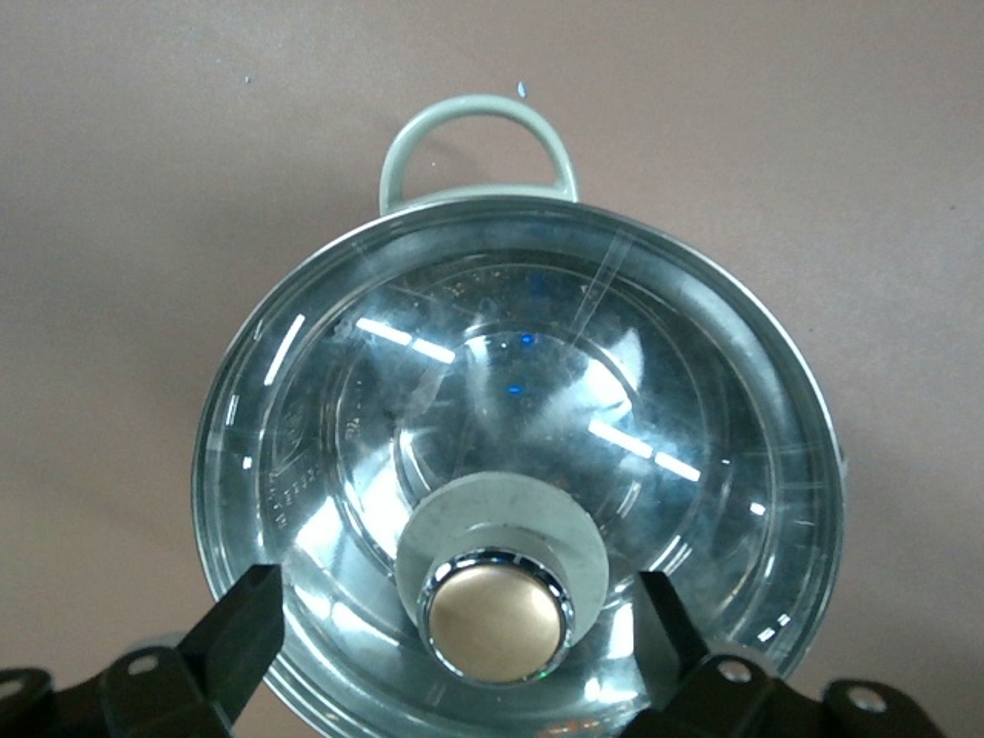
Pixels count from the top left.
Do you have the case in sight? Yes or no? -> No
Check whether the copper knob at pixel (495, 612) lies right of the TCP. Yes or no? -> Yes
